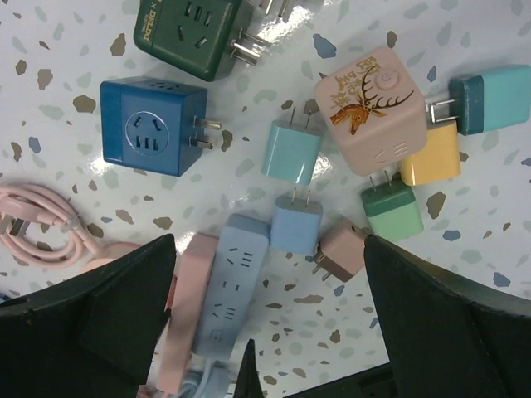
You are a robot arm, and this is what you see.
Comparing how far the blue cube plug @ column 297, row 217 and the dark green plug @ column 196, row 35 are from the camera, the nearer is the dark green plug.
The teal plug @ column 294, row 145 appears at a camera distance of 25.4 centimetres.
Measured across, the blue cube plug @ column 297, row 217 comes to 4.1 centimetres.
